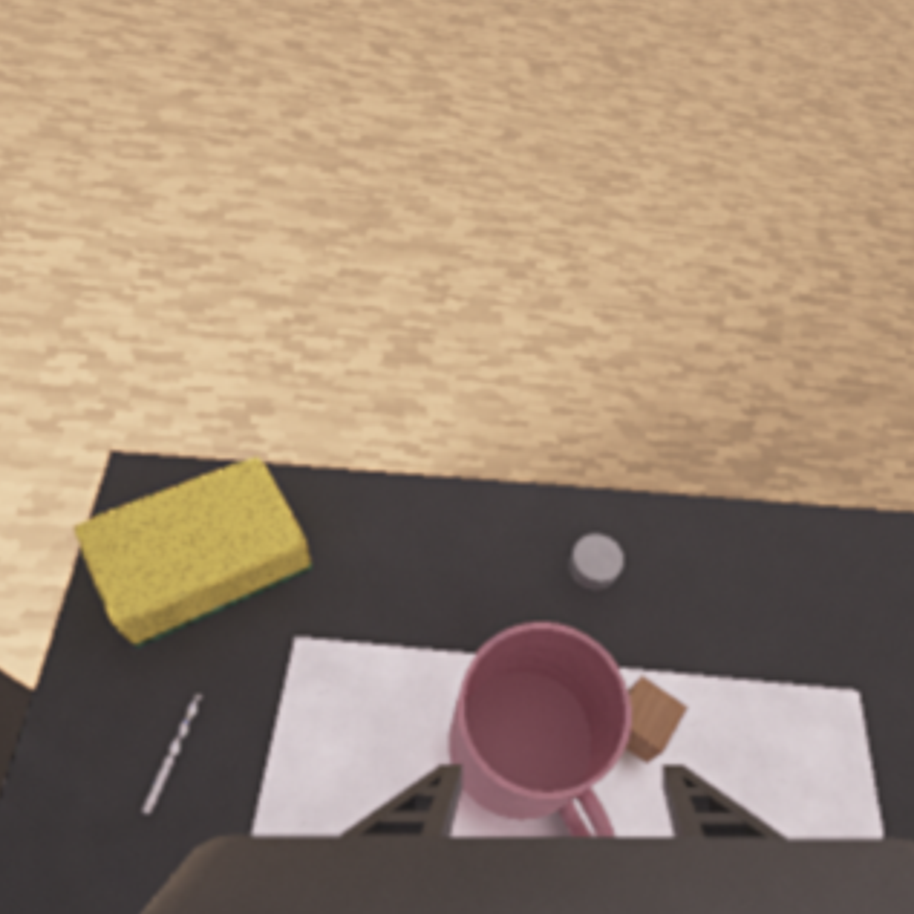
Depth of point (742, 511) from the viewer?
Answer:
55.2 cm.
If the end effector travels 50 cm straight along where it's pointed, does it stop short of the cube @ (653, 719)? Reply YES or NO.
Answer:
NO.
Before approaching point (177, 797), how far must I move horizontally and vertically to be lined up?
Answer:
20.8 cm left and 13.8 cm down.
does the gripper need to shift left to line up with the cap
Reply YES or NO.
Answer:
NO.
Looking at the gripper, is the sponge @ (191, 552) off to its left or its right?
Answer:
Left.
Would moving the gripper 40 cm in its pointing direction leave it still before the sponge @ (191, 552)? Reply YES or NO.
Answer:
NO.
Tell me the sideways offset of the drill bit relative to the end effector.
Answer:
21.5 cm left.
How far left or right, up or down, and forward or back must the fingertips move to reach point (122, 883)?
Answer:
22.4 cm left, 16.9 cm down and 19.7 cm forward.
